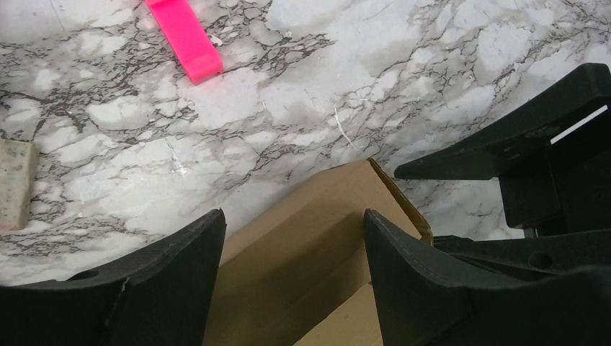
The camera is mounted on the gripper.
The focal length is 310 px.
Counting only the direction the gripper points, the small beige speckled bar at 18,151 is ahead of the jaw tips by 5.1 centimeters.
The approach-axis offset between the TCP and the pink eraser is 11.7 centimeters.
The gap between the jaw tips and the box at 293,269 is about 2.5 centimeters.
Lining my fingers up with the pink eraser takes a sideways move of 6.6 centimeters to the left.
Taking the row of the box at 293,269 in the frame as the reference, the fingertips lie above it.
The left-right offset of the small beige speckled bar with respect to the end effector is 16.6 centimeters to the left.
